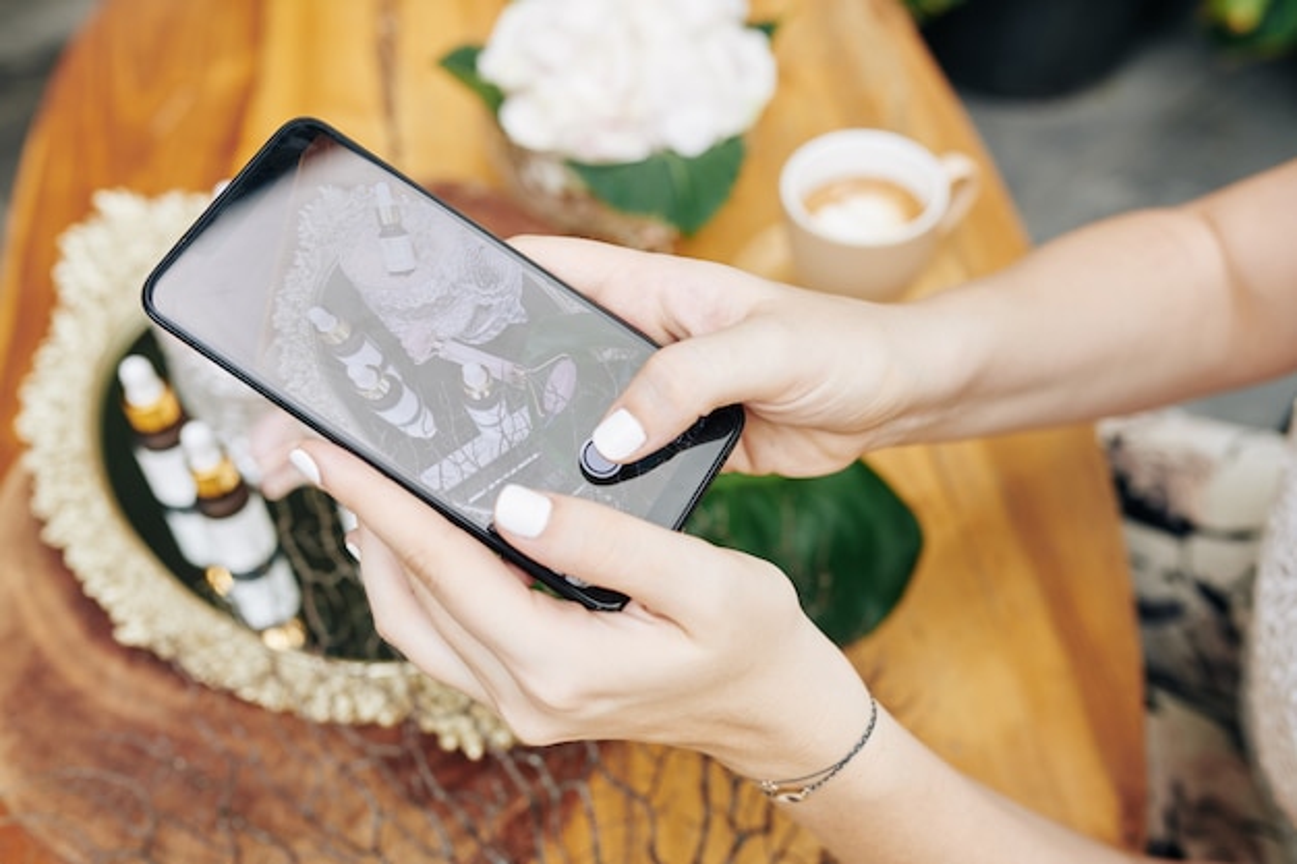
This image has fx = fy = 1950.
[request] Distance between the glass serum bottle @ 162,454 and the silver bracelet @ 817,778 please
A rough figure will do.
[reply] Approximately 29 centimetres
[request] Range to the gold beaded tray? A rough figure will do.
[reply] Approximately 77 centimetres
[request] Figure out whether the glass serum bottle @ 162,454 or the silver bracelet @ 817,778 is nearer the camera.
[reply] The silver bracelet
